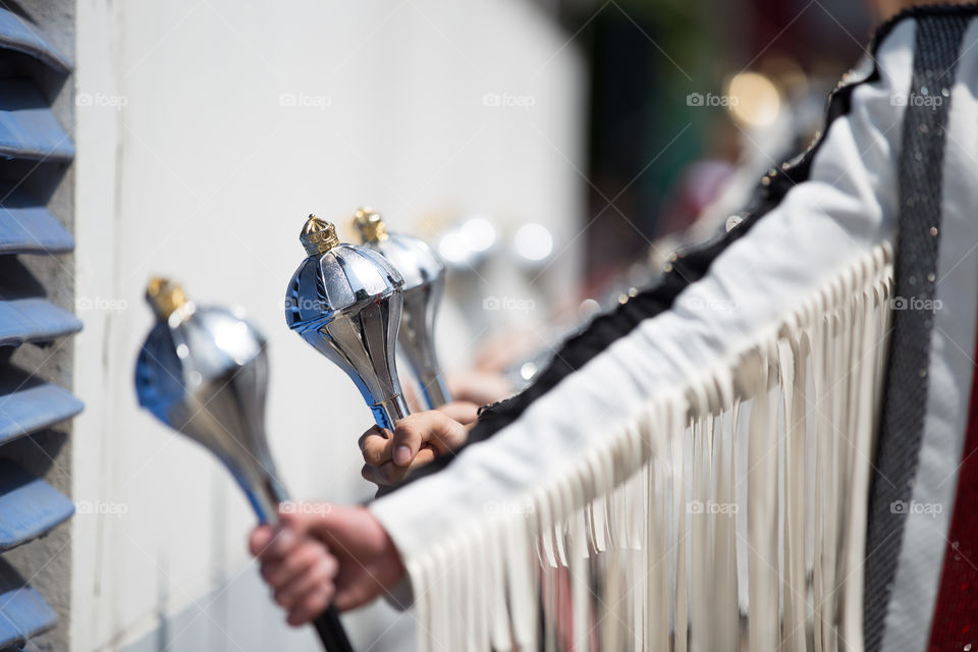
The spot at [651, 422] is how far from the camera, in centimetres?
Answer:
about 81.4 cm
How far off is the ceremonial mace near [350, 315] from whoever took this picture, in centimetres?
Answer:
about 80.9 cm
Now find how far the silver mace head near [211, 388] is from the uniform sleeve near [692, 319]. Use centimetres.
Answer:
about 37.0 cm
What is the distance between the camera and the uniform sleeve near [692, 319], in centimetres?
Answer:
about 83.7 cm
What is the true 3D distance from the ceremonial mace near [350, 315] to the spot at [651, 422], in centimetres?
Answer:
about 22.6 cm
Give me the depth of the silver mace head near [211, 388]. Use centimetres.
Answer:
about 88.4 cm
